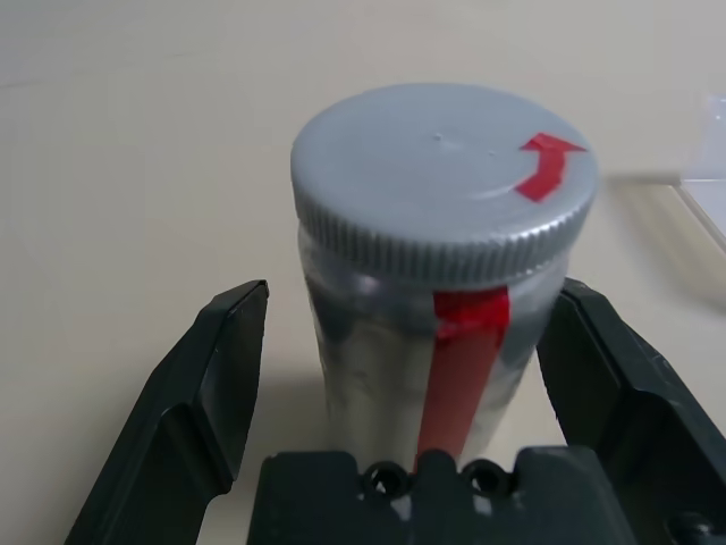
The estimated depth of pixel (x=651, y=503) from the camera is 73 millimetres.
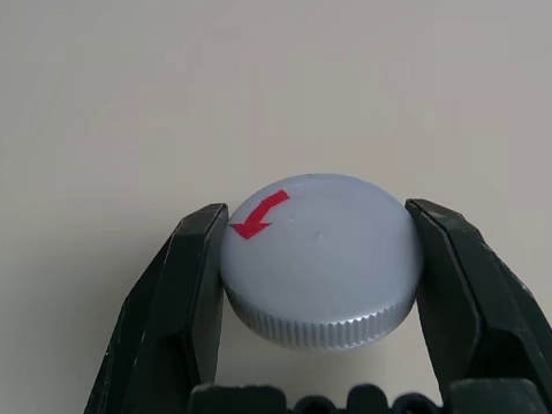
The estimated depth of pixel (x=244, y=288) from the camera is 101 millimetres.
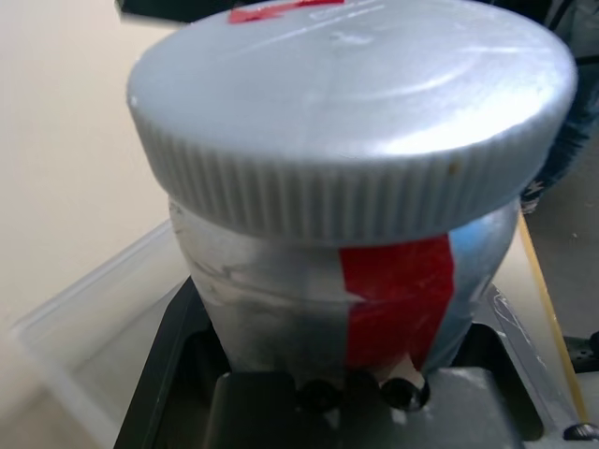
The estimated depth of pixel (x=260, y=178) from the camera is 47 millimetres.
